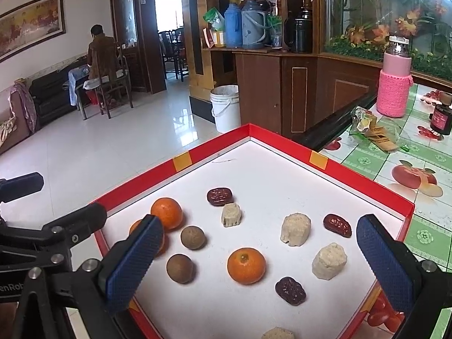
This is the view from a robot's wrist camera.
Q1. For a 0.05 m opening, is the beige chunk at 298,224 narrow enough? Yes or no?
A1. Yes

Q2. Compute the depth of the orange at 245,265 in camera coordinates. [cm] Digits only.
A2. 16.2

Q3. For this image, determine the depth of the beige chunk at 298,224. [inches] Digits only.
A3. 7.8

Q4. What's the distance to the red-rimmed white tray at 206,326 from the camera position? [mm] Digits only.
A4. 137

